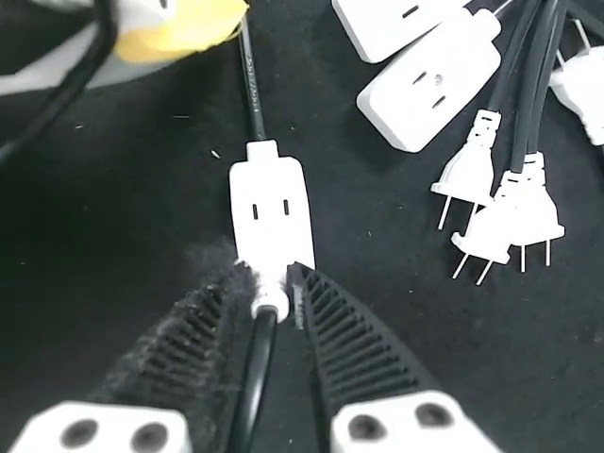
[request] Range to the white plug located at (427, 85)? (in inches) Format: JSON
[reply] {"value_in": 6.2}
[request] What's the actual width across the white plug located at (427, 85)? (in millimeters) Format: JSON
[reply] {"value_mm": 30}
